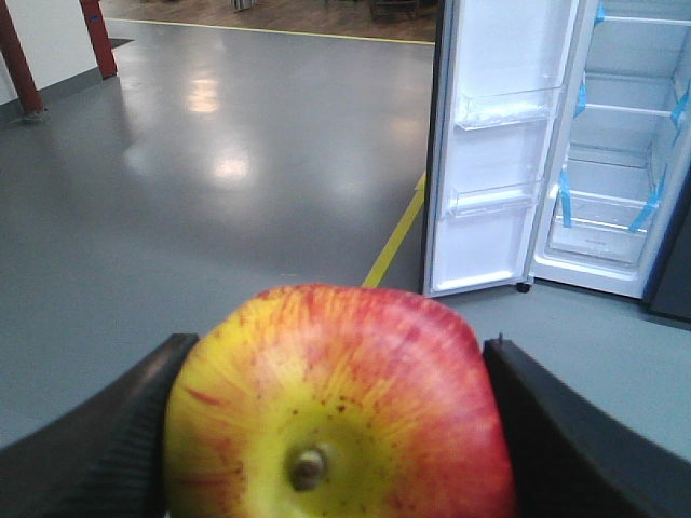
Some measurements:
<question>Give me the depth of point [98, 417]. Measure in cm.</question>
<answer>about 8.4 cm</answer>
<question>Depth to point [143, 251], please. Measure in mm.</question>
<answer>about 2150 mm</answer>
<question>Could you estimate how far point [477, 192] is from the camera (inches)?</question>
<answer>about 61.5 in</answer>
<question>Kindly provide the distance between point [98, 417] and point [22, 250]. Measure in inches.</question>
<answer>about 96.9 in</answer>
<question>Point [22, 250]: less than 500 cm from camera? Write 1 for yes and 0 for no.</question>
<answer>1</answer>
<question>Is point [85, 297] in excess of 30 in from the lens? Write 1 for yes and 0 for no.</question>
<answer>1</answer>
